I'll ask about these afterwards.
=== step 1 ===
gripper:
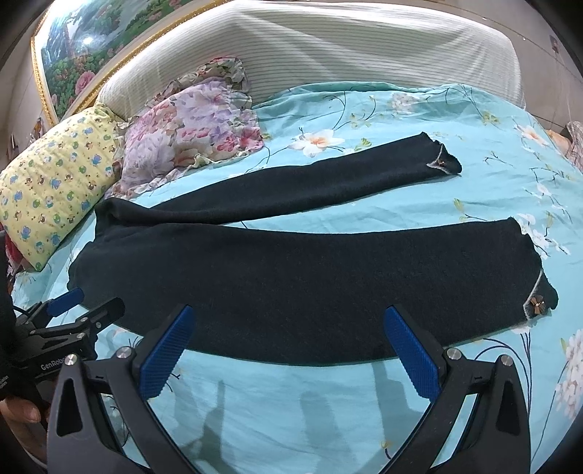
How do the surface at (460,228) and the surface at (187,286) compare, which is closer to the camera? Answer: surface at (460,228)
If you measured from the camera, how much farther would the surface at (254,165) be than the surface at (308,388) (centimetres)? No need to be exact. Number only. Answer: 26
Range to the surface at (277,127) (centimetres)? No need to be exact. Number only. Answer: 46
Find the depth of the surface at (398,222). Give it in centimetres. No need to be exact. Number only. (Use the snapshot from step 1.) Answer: 21
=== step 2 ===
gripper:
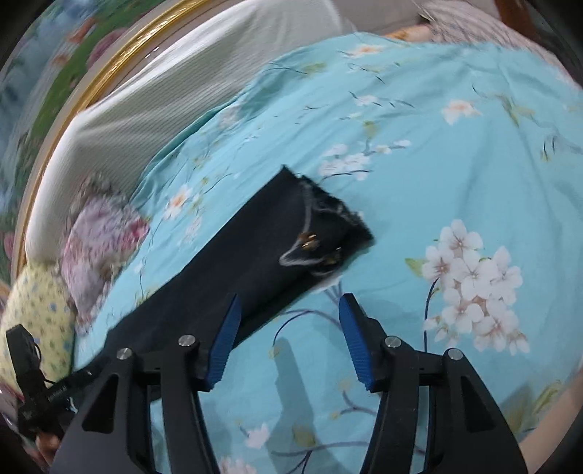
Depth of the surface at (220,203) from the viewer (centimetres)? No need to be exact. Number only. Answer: 31
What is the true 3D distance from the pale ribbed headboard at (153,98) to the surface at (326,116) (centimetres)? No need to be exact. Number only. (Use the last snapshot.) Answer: 47
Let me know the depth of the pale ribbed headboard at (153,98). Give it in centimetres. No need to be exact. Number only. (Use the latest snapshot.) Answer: 41
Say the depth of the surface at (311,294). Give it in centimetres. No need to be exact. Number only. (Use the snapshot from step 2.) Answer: 14
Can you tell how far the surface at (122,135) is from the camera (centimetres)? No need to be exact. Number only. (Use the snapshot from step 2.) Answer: 42
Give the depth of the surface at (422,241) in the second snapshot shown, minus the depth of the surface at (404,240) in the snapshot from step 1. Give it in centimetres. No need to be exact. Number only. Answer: -6
